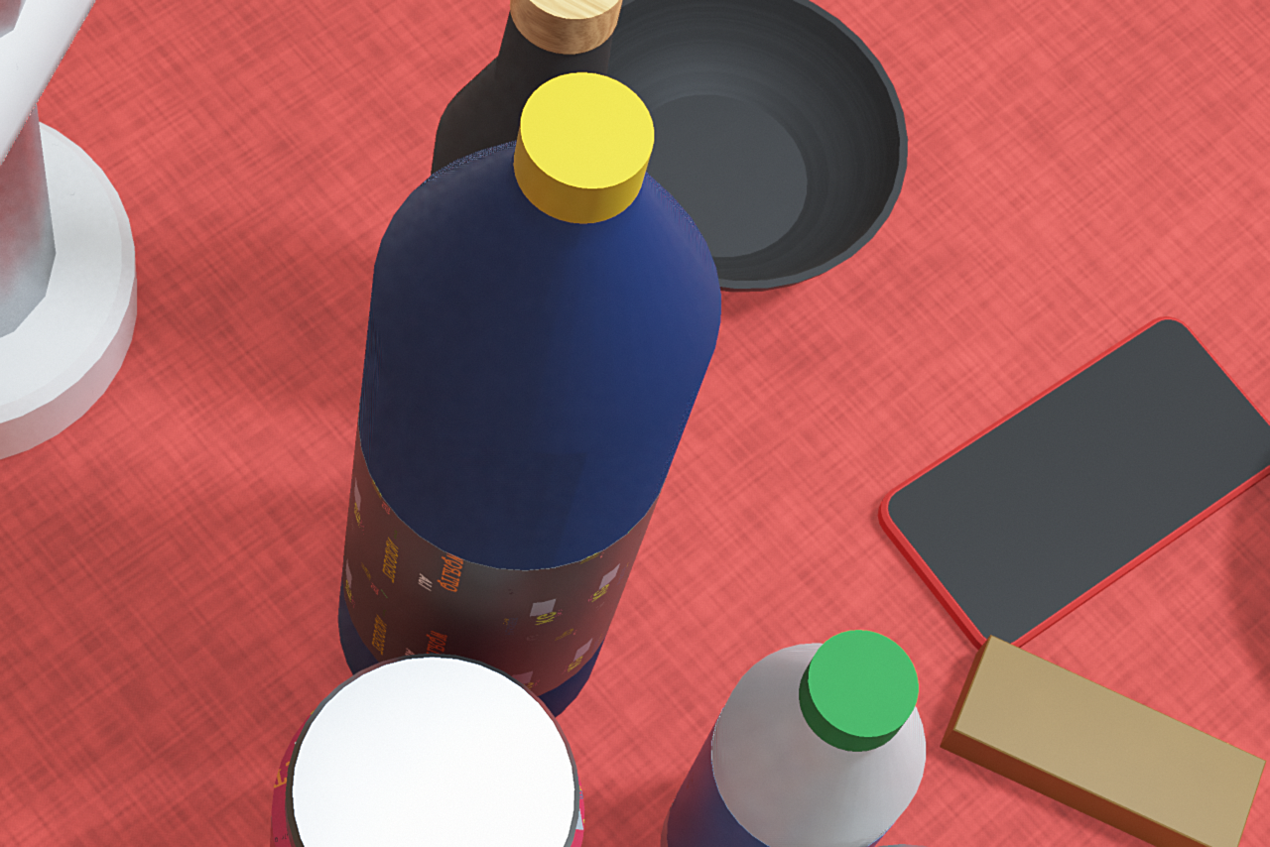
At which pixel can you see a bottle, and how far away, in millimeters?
(523, 394), 614 millimeters

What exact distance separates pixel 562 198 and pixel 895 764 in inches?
8.50

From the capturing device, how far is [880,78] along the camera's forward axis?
921 mm

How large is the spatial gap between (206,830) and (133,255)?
19.3 centimetres

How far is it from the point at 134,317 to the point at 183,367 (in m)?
0.02

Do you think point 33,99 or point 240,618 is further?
point 240,618

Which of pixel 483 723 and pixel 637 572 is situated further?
pixel 637 572

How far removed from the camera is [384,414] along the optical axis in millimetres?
657

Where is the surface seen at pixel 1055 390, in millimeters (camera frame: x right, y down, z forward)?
(149, -12, 910)

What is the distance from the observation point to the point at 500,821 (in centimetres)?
69.9

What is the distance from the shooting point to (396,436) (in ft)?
2.16

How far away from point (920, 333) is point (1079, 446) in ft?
0.23

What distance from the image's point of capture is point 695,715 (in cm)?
84.8

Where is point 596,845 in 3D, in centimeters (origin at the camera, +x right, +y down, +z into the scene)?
(-1.2, 13.6, 82.5)

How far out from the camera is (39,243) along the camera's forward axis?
0.81 m

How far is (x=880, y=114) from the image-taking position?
0.92m

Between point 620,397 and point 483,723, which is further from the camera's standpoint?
point 483,723

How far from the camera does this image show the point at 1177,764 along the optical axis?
0.84 m
